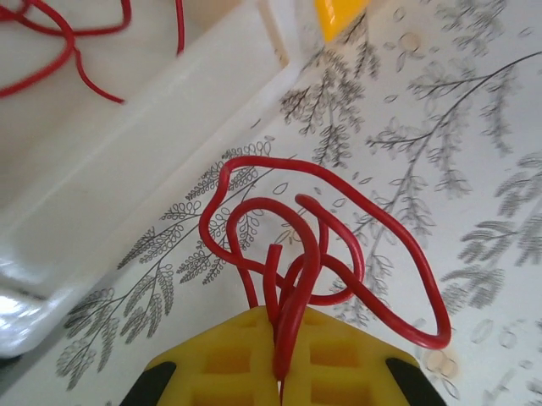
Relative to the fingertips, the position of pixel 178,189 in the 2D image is higher.
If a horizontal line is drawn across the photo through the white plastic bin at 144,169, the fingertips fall below it.
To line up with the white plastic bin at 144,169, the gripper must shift left.
